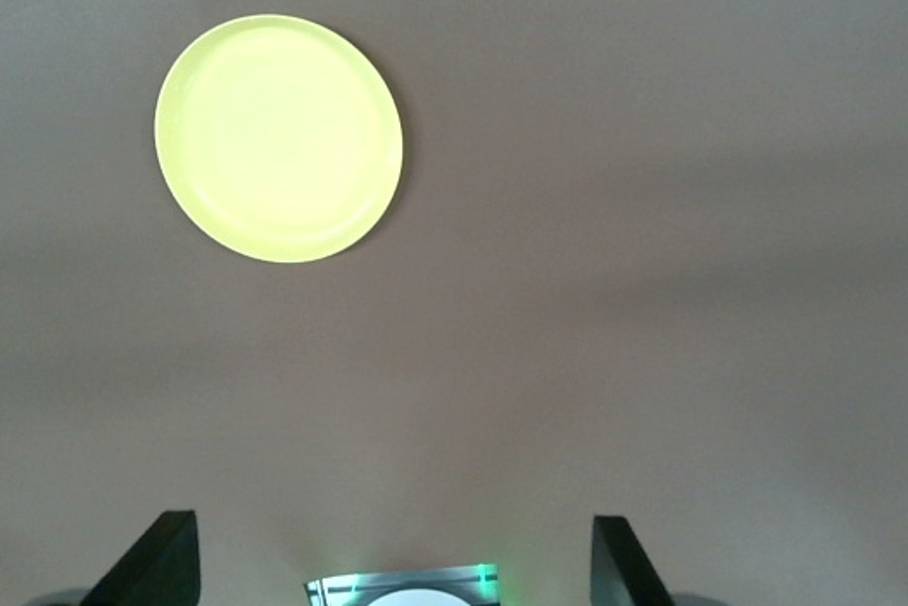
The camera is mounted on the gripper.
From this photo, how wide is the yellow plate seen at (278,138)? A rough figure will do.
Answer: Approximately 18cm.
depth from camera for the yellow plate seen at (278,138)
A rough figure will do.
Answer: Approximately 51cm.
